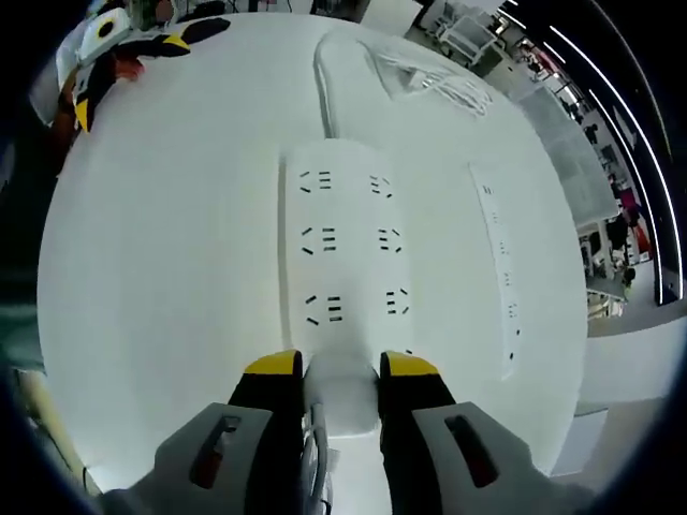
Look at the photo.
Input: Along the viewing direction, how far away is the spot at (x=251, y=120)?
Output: 0.188 m
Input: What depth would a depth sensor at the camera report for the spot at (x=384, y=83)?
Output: 0.262 m
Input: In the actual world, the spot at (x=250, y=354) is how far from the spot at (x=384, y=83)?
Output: 0.373 m
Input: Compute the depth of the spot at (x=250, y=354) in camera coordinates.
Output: 0.145 m
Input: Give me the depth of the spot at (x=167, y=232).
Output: 0.144 m
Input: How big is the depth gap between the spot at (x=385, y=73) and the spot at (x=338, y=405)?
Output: 0.182 m
